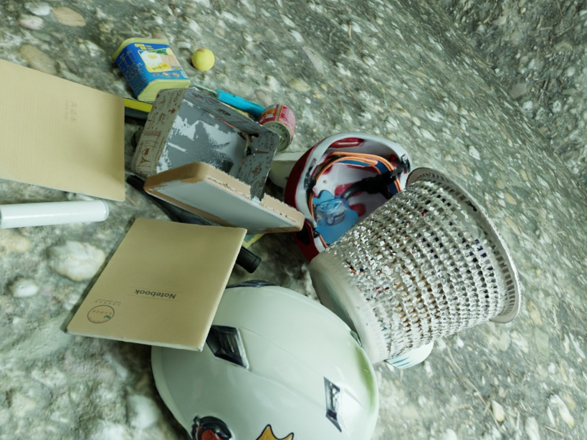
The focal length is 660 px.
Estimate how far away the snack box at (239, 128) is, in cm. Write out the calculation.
Opposite edges: (199, 96), (253, 173)
Real size: about 15.6 cm
Apparent size = sqrt((253 - 199)^2 + (173 - 96)^2) = 94 px
Distance = focal length * real size / apparent size = 660 * 15.6 / 94 = 109.5 cm
